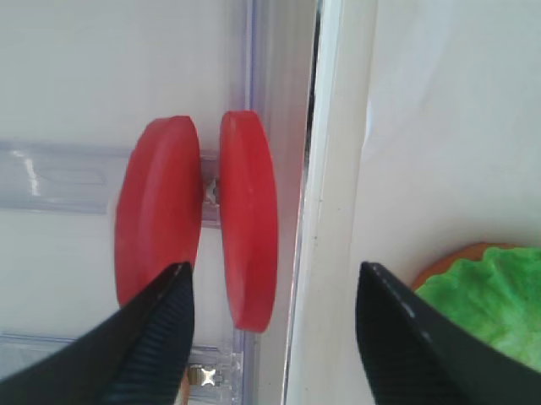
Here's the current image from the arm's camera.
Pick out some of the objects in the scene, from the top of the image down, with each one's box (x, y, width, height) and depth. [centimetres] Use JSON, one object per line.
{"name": "clear plastic container", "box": [0, 0, 254, 404], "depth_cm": 18.5}
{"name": "clear plastic container", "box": [288, 0, 253, 404], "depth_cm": 18.5}
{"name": "red oval object", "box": [219, 111, 59, 221], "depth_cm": 11.6}
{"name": "red oval object", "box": [115, 116, 89, 190], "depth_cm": 12.4}
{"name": "green leafy object", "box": [417, 247, 124, 124], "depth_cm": 18.9}

